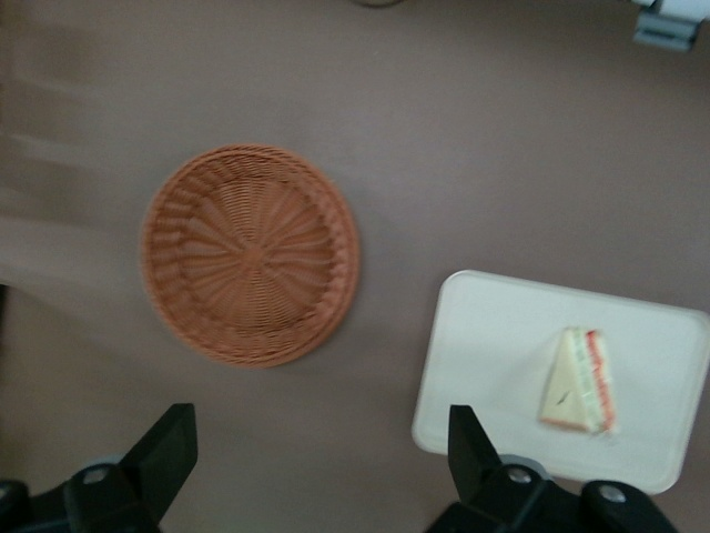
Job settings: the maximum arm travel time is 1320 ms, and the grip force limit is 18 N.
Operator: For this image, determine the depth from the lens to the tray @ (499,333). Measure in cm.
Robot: 60.6 centimetres
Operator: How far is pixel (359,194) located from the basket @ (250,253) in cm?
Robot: 17.5 centimetres
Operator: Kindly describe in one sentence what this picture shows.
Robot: A round woven basket and a white tray holding a wedge-shaped sandwich rest on a plain greyish surface, with black gripper parts visible along the bottom edge.
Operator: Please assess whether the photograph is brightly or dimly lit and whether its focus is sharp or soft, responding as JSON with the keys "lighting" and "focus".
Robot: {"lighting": "dim", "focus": "soft"}
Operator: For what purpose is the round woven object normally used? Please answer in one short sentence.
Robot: It is normally used to hold or serve items such as bread or fruit.
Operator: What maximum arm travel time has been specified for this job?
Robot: 1320 ms
